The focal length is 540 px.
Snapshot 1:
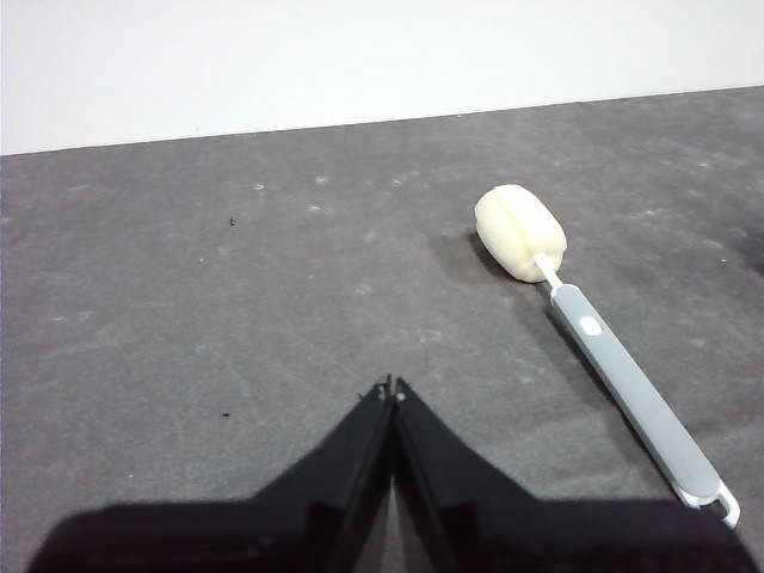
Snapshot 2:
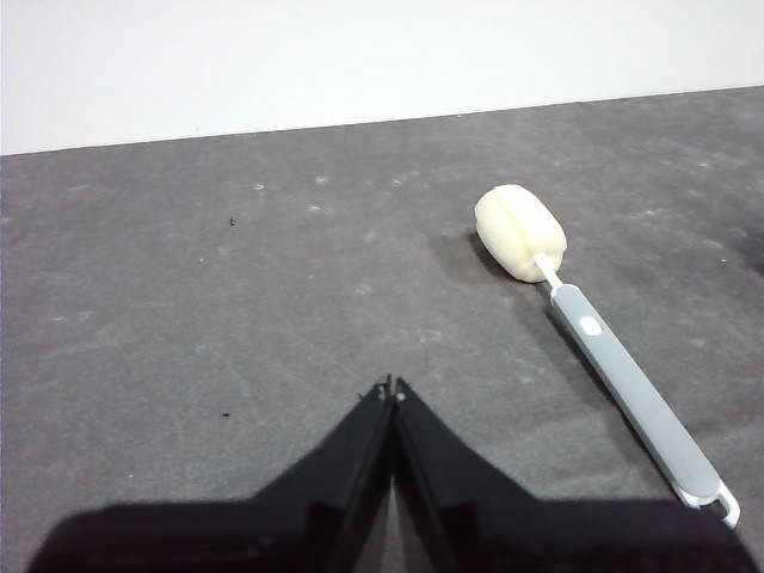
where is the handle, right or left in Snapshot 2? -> right
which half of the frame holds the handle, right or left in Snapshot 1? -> right
